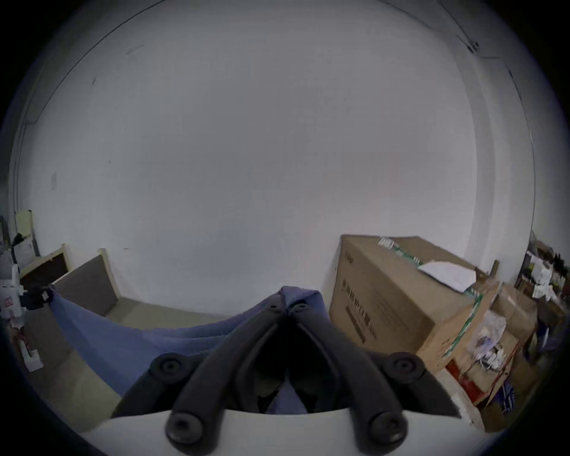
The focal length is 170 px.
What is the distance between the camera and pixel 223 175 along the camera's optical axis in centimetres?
68.1

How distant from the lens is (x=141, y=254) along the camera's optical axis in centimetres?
73.9

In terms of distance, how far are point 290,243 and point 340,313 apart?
0.439m

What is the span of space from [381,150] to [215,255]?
3.153 ft

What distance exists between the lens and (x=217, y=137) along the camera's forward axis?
2.065 ft

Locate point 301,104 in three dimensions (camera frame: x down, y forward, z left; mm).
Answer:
(-544, 609, -73)

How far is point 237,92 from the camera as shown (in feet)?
1.876

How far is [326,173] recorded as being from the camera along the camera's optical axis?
0.708 meters

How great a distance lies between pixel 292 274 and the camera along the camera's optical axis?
833 mm

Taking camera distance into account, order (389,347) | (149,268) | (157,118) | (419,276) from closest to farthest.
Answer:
(389,347) → (419,276) → (157,118) → (149,268)

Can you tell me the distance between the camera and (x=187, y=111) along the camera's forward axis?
57.4 centimetres

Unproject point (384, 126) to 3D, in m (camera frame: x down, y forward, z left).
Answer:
(-0.507, 0.645, -0.497)

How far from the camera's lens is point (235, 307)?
0.857 m

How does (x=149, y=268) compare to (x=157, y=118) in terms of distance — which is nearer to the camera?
(x=157, y=118)

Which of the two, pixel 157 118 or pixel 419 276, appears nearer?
pixel 419 276

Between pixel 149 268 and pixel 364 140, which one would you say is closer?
pixel 364 140

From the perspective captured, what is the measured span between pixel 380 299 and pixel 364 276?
0.131 metres

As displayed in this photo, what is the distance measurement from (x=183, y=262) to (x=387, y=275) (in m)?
0.905

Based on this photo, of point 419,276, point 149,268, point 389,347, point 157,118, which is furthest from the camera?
point 149,268

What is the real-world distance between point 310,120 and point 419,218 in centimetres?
81.3

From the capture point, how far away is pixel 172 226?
0.718 m

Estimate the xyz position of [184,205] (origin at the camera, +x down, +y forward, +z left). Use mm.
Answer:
(-108, 698, 470)

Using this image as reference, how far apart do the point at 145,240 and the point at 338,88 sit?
1263 millimetres
